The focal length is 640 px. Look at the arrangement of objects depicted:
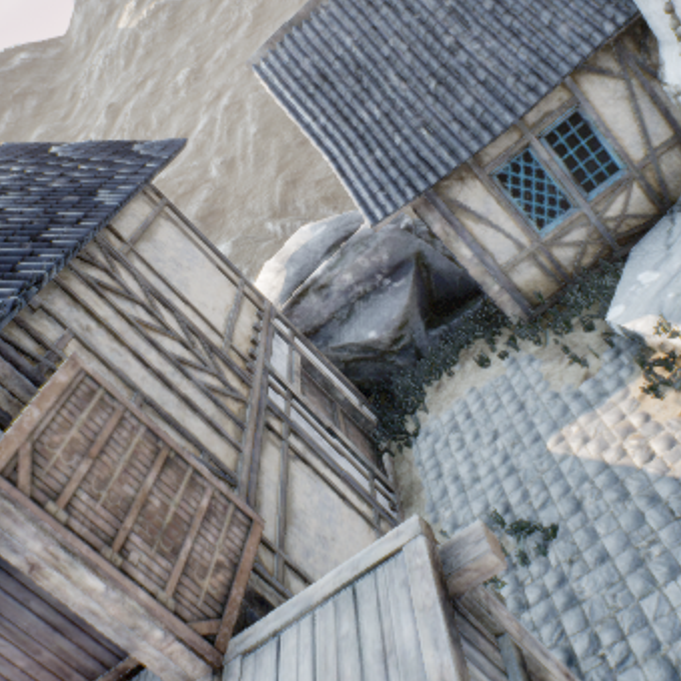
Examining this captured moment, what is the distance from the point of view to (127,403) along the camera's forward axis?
5119 mm

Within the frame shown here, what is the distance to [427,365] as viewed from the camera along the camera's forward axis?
38.9 feet

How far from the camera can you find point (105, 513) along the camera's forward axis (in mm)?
4563

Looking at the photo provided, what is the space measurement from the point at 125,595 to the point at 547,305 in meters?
7.99

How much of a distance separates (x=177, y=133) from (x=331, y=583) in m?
57.5

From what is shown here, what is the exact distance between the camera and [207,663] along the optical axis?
4791mm

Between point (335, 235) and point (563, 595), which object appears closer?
point (563, 595)

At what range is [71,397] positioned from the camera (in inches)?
186

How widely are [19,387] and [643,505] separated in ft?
20.3

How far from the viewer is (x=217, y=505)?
5.41m

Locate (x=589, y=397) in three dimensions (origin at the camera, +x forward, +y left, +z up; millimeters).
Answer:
(8737, -3191, -666)

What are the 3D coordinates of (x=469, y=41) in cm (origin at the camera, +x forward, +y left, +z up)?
(904, -188, 442)

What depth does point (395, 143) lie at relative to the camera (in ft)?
30.6

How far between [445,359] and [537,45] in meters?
5.21

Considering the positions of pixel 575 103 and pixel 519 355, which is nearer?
pixel 575 103

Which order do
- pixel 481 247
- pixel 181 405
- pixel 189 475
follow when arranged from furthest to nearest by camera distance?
pixel 481 247
pixel 181 405
pixel 189 475

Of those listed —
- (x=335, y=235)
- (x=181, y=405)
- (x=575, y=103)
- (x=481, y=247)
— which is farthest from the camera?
(x=335, y=235)

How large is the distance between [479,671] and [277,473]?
3795 mm

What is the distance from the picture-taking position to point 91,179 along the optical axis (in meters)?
7.73

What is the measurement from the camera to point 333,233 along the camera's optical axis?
43.8 feet

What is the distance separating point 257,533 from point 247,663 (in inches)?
43.3

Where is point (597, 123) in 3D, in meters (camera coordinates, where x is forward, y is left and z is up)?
(9.23, -3.71, 3.19)

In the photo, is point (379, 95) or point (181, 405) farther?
point (379, 95)
